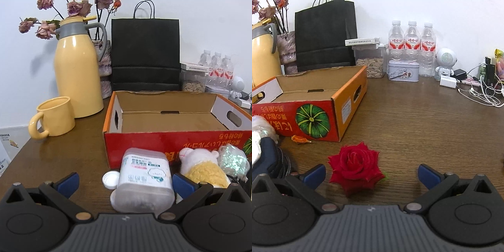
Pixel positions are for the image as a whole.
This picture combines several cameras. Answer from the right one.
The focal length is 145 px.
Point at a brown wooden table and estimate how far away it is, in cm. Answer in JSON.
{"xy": [421, 120], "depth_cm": 25.7}
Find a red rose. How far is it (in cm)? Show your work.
Pixel: (355, 167)
Edges: (349, 145), (359, 189)
Span in the image = √((359 − 349)² + (189 − 145)²) = 45 px
Physical span ≈ 4.7 cm
Depth = focal length × physical span / span in the image = 145 × 4.7 / 45 = 15.1 cm
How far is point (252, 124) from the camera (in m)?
0.167
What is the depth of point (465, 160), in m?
0.171
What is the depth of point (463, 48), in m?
0.435
